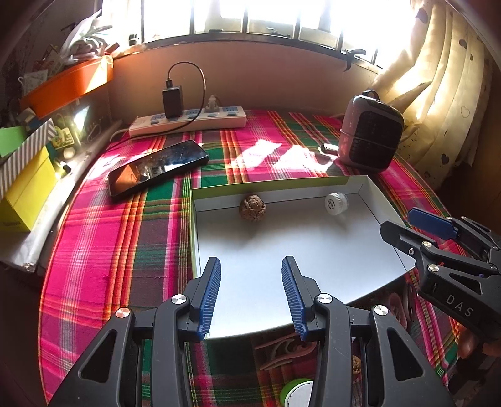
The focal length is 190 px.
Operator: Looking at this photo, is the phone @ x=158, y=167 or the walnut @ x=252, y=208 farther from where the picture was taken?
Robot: It would be the phone.
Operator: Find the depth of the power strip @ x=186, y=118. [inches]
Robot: Depth: 13.6 in.
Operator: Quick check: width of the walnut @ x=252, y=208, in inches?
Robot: It measures about 1.1 in.
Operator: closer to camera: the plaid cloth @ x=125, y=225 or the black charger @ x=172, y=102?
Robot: It's the plaid cloth.
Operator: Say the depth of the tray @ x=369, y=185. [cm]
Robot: 23.5 cm, roughly.
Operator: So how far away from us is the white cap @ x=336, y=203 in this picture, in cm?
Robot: The depth is 21.4 cm.
